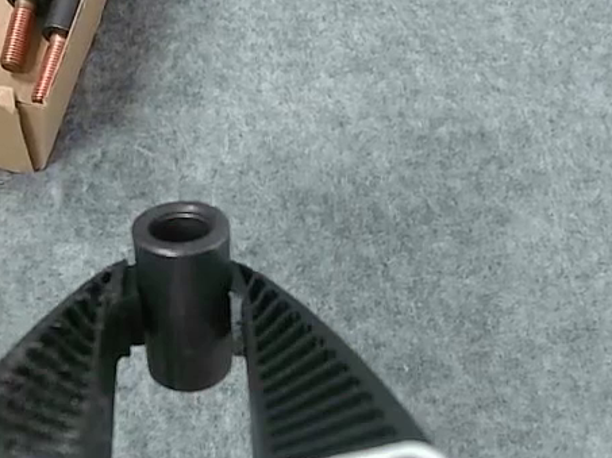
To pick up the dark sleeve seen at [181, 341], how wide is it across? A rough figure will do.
around 2 cm
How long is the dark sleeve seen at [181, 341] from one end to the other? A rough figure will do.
around 4 cm
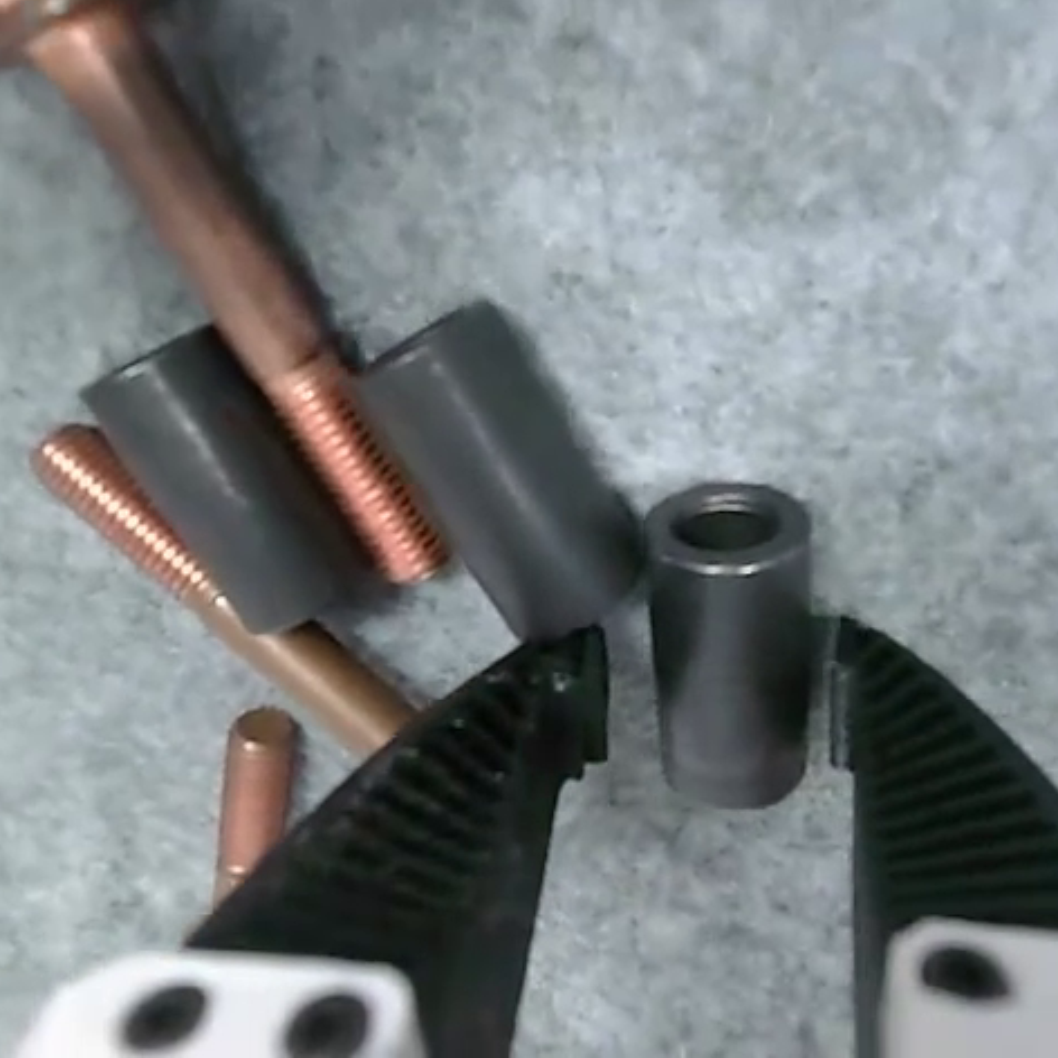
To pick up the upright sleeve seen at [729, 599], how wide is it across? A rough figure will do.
around 2 cm
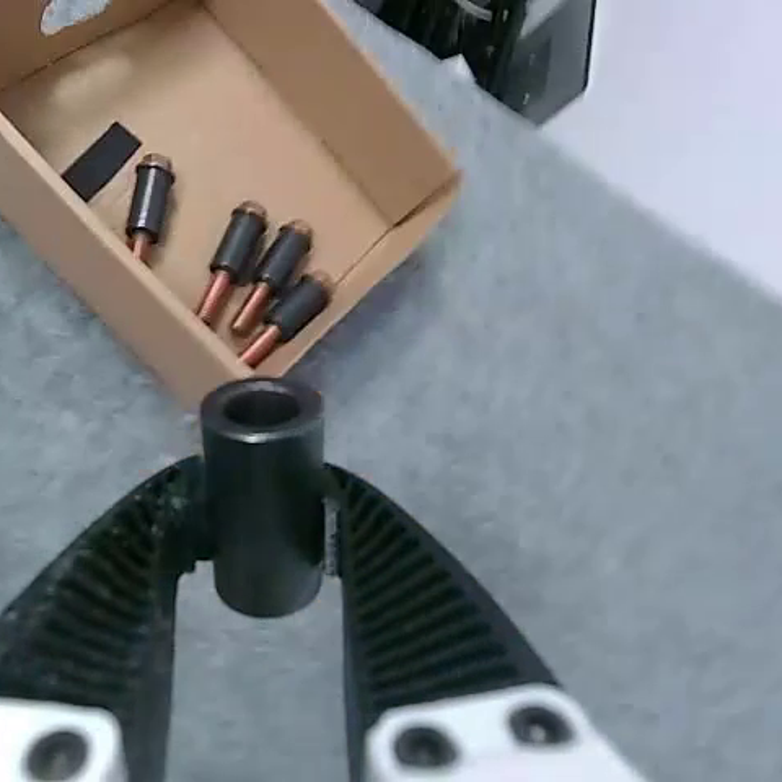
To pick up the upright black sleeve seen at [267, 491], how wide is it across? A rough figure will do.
around 2 cm
